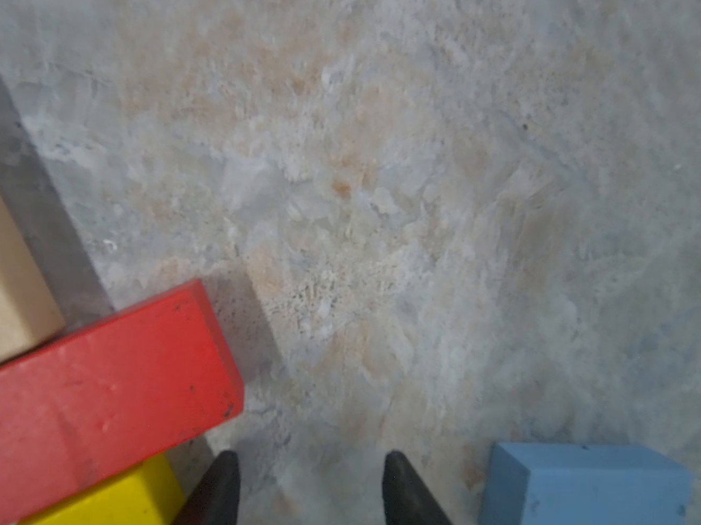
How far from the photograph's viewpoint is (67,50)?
74 millimetres

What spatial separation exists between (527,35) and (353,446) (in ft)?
0.40

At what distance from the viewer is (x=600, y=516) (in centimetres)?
11.4

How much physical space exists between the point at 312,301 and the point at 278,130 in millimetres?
43

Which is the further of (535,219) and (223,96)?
(535,219)

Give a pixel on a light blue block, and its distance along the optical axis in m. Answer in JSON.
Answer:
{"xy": [584, 504], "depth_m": 0.111}

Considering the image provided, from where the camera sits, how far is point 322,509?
0.10 meters

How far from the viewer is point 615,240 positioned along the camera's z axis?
125 mm

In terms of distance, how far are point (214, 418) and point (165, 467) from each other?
2.4cm

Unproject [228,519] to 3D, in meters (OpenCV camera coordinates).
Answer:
(-0.029, 0.056, 0.080)

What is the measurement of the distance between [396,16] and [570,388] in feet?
0.39

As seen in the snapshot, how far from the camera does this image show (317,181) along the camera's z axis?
3.70 inches

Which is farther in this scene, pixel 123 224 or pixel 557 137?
pixel 557 137

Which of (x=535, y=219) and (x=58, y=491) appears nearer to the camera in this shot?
(x=58, y=491)

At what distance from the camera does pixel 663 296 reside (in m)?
0.13

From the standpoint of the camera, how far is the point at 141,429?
73 mm

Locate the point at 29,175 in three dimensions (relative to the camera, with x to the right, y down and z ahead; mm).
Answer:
(-73, -18, 74)

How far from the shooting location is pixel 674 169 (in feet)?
0.42
